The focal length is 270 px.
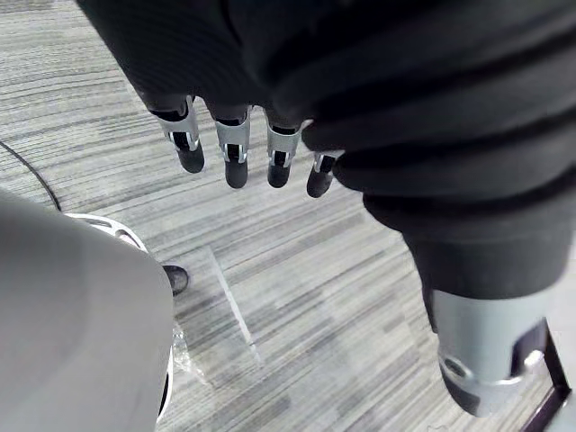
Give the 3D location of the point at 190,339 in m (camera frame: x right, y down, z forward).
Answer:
(-0.224, 0.244, 0.577)

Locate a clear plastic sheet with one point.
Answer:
[183, 352]

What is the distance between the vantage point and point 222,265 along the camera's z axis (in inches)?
24.98

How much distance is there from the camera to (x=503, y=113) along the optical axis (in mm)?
68

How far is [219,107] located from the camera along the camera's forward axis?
0.097 metres

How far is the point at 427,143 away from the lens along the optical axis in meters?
0.079

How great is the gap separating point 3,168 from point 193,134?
605 mm

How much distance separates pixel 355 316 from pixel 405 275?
0.753 ft

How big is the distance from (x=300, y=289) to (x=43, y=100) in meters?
0.685

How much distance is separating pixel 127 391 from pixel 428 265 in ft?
0.651

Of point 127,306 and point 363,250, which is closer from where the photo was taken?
point 127,306

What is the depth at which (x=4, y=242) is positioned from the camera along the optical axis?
130 mm

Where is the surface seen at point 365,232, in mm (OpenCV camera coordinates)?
(213, 25, 832)

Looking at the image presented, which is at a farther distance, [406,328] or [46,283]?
[406,328]

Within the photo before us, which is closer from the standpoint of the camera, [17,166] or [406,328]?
[17,166]

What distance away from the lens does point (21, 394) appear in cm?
12.4

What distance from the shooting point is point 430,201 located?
9.0 centimetres

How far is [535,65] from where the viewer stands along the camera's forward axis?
61mm
